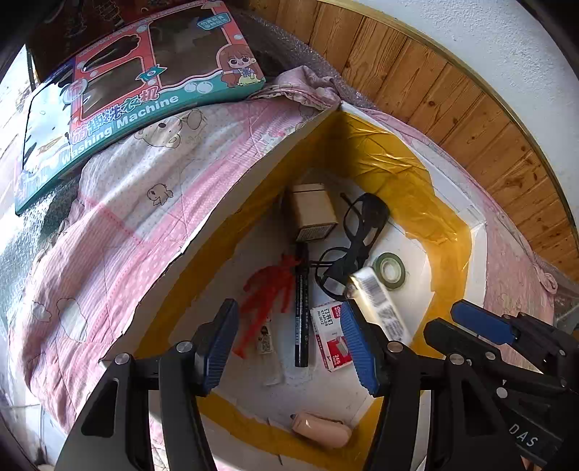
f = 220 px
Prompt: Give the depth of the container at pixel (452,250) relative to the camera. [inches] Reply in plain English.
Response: Measured from the camera, the container at pixel (452,250) is 9.3 in away.

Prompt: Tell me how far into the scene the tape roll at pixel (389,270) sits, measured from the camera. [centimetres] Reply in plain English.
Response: Relative to the camera, the tape roll at pixel (389,270) sits at a depth of 26.8 cm.

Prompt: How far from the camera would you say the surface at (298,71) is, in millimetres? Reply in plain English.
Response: From where the picture was taken, the surface at (298,71) is about 328 mm away.

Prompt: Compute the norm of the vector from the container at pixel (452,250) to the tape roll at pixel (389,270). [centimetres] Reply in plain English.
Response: A straight line from the container at pixel (452,250) to the tape roll at pixel (389,270) would be 9.4 cm long.

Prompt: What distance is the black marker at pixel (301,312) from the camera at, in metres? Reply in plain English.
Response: Seen from the camera, the black marker at pixel (301,312) lies at a depth of 0.222 m.

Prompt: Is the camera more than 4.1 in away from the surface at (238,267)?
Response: yes

